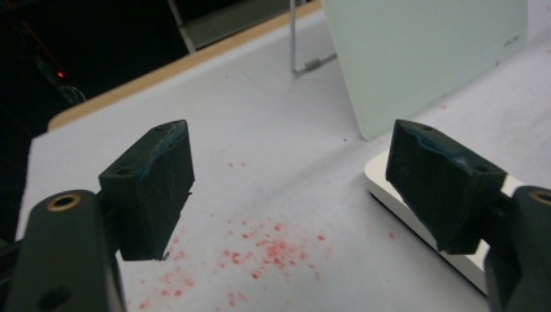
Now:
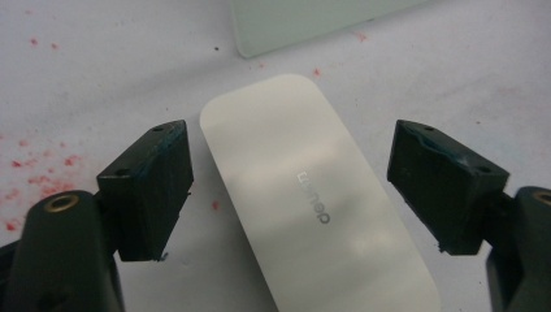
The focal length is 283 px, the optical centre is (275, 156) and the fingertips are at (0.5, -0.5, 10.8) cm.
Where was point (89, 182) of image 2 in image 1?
[295, 238]
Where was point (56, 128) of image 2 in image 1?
[261, 209]
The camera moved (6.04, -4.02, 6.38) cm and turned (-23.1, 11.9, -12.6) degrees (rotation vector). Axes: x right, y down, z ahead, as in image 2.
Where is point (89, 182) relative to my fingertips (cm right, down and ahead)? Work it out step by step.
Match in image 1: (295, 238)
Lens distortion: small
With the camera's turn undone = (295, 238) rotated by (23.1, -11.9, 12.6) degrees = (230, 118)
Disparity in x = 230 - 89 = 141 px
Pixels from centre = 230 - 275 = -45 px
Depth = (focal length * move right - pixels from centre * move ahead) / disparity = (283 * 6.04 - (-45) * 6.38) / 141 = (1709.32 - (-287.1)) / 141 = 1996.42 / 141 = 14.2 cm
Right of the camera: about -9.5 cm
Down from the camera: about 1.3 cm
Offset = (right, down, depth) - fingertips = (-9.5, 1.3, 14.2) - (0.5, -0.5, 10.8) = (-10.0, 1.8, 3.4) cm
Would the fingertips close on that exact spot? no
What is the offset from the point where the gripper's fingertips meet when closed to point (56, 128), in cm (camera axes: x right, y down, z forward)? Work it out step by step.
Match in image 1: (261, 209)
Lens distortion: small
With the camera's turn undone = (261, 209) rotated by (23.1, -11.9, 12.6) degrees = (201, 82)
Disparity in x = 201 - 56 = 145 px
Pixels from centre = 201 - 275 = -74 px
Depth = (focal length * move right - pixels from centre * move ahead) / disparity = (283 * 6.04 - (-74) * 6.38) / 145 = (1709.32 - (-472.12)) / 145 = 2181.44 / 145 = 15.0 cm
Right of the camera: about -11.8 cm
Down from the camera: about -1.5 cm
Offset = (right, down, depth) - fingertips = (-11.8, -1.5, 15.0) - (0.5, -0.5, 10.8) = (-12.3, -1.0, 4.2) cm
Would the fingertips close on that exact spot? no
